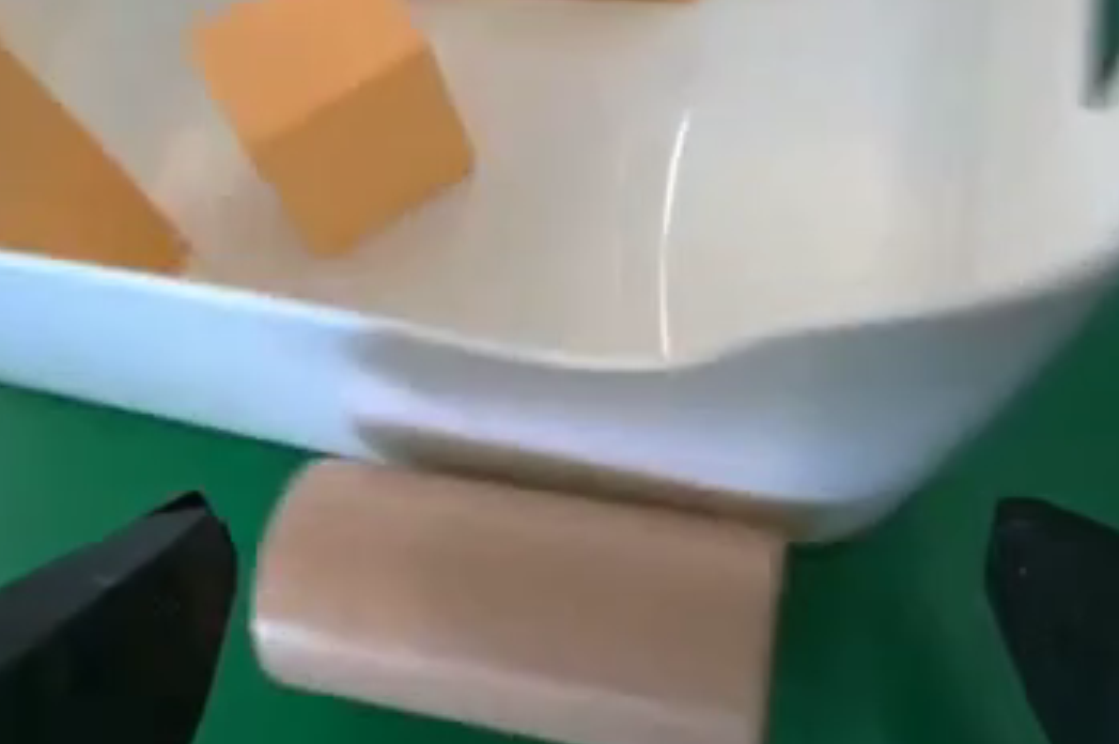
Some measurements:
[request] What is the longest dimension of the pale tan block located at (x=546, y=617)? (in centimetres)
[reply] 5.7
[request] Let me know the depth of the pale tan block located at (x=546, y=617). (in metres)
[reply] 0.111
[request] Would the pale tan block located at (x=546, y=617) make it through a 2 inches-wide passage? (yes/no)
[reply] yes
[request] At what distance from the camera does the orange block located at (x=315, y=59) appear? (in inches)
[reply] 5.8
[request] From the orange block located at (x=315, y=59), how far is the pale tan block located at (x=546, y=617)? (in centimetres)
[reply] 8.5
